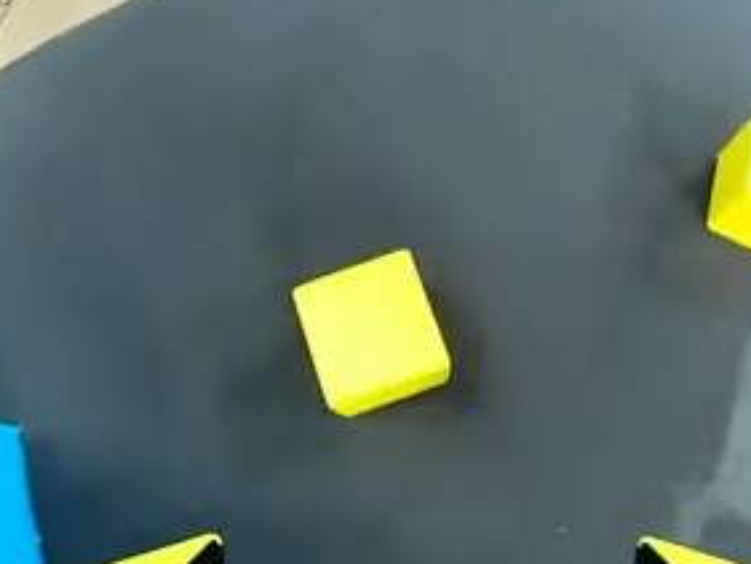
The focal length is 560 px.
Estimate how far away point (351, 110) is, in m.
0.17
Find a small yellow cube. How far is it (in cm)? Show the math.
Position in the image: (367, 330)
Opposite edges: (310, 358), (433, 312)
Apparent size = √((433 - 310)² + (358 - 312)²) = 131 px
True size ≈ 3.0 cm
Distance from the camera = focal length × true size / apparent size = 560 × 3.0 / 131 = 12.8 cm
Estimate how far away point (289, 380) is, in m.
0.16
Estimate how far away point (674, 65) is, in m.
0.18
